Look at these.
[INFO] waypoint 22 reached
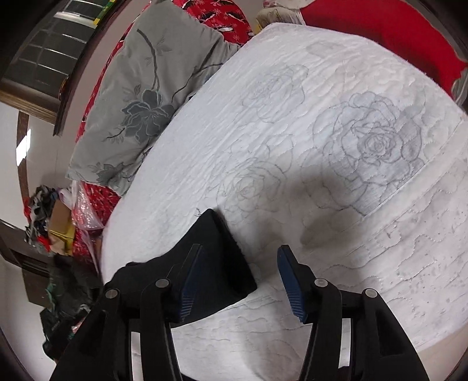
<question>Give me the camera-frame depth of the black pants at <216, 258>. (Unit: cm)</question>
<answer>16.3cm.</answer>
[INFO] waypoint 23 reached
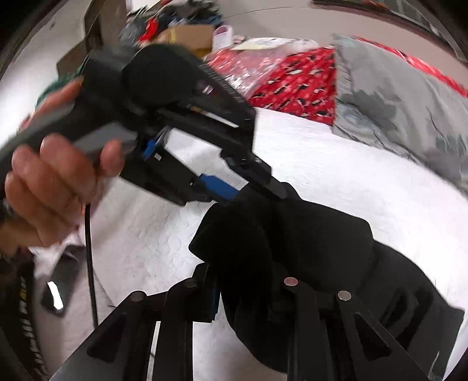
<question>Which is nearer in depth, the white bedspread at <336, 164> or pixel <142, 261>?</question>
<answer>Pixel <142, 261>.</answer>
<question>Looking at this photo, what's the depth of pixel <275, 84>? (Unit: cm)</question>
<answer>48.0cm.</answer>
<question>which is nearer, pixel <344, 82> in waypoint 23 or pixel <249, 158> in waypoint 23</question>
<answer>Pixel <249, 158> in waypoint 23.</answer>
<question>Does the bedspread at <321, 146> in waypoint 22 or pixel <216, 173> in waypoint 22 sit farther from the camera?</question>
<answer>Pixel <216, 173> in waypoint 22.</answer>
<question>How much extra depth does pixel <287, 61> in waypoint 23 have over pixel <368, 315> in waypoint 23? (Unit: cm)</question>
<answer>37.4cm.</answer>
